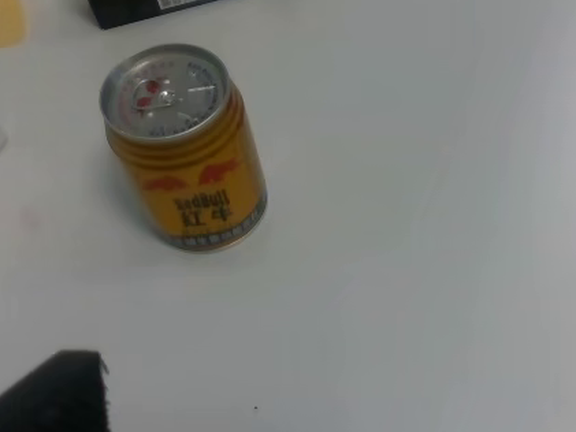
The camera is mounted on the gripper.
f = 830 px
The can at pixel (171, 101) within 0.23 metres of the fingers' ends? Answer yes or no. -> no
